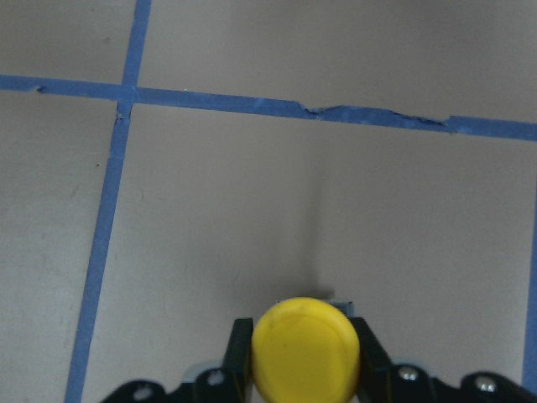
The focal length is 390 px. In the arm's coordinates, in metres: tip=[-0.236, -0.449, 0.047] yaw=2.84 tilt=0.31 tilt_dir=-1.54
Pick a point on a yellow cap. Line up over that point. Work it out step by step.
Yellow cap: pixel (308, 348)
Going straight down, the gripper lands at: (298, 342)
Error right in the image ≈ 0.004 m
Error up in the image ≈ 0.002 m
Image right, in the arm's axes = (cos(yaw), sin(yaw)) = (cos(2.84), sin(2.84)) = (-0.955, 0.297)
Image up, in the arm's axes = (-sin(yaw), cos(yaw)) = (-0.297, -0.955)
Move = error right × image right + error up × image up = 0.004 × (-0.955, 0.297) + 0.002 × (-0.297, -0.955) = (-0.004, -0.001) m
Target = tip + move = (-0.236, -0.449) + (-0.004, -0.001) = (-0.240, -0.450) m
Distance to move = √((-0.004)² + (-0.001)²) = 0.004 m
Already lined up (within 0.02 m)? 0.004 < 0.02, so yes
